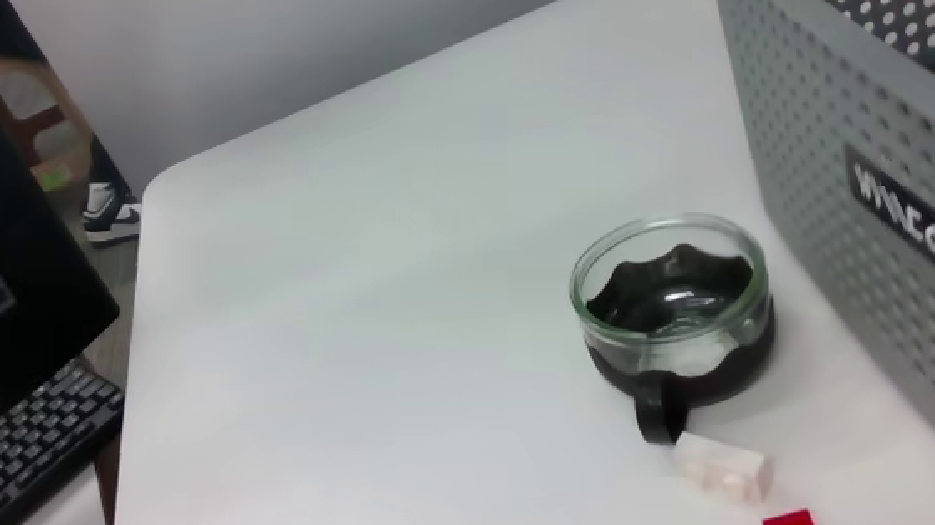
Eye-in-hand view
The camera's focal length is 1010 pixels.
Estimate the actual length of the white block near column 721, row 468. Use mm. A rough figure will do.
=> 34 mm
Report the depth value at the white block near column 721, row 468. Use mm. A rough figure will do.
=> 360 mm
Is the breadth of the white block near column 721, row 468 smaller than 38 mm? Reply YES or NO.
=> YES
